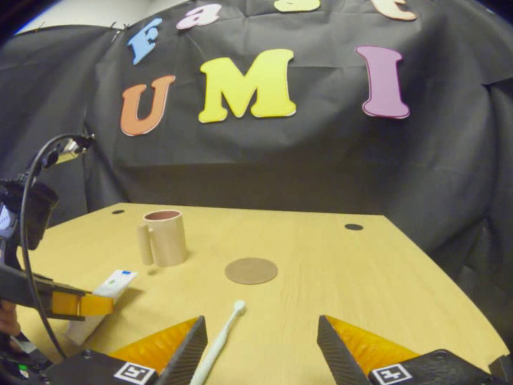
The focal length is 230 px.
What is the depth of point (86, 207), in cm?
96.2
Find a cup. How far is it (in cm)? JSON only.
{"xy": [161, 230], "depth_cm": 38.0}
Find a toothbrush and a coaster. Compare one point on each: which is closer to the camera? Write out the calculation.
Toothbrush: pixel (199, 377), depth: about 16.7 cm
Coaster: pixel (250, 270), depth: about 40.2 cm
Depths: 16.7 < 40.2
Closer to the camera: toothbrush
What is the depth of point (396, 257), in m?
0.416
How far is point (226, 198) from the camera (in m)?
0.825
